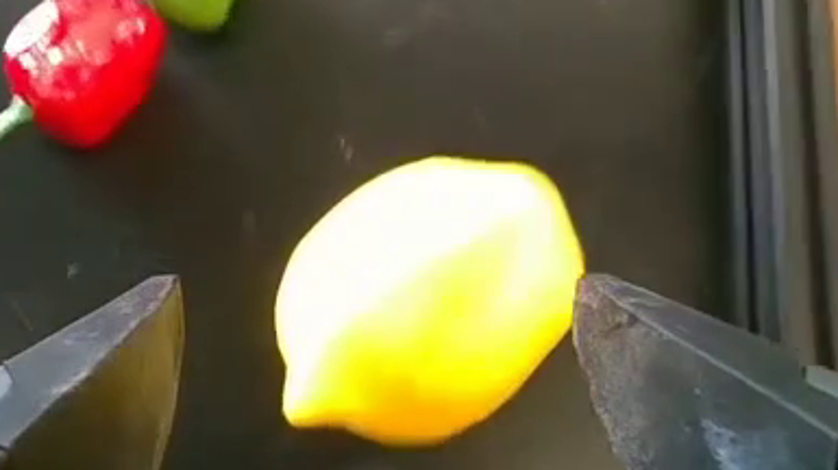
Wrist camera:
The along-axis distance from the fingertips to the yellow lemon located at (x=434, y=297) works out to 16 mm.
